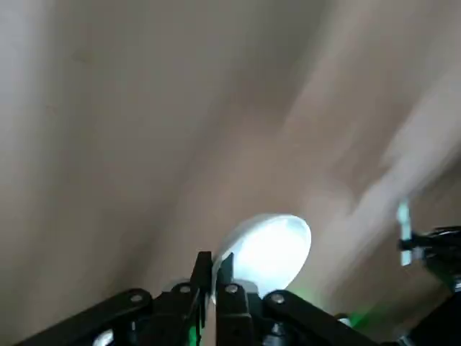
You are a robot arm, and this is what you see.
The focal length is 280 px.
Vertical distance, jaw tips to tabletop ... 21.7 cm
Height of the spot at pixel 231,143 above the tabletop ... 0.0 cm
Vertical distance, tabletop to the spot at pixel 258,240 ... 21.8 cm
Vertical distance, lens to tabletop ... 31.1 cm
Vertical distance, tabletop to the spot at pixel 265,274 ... 22.3 cm
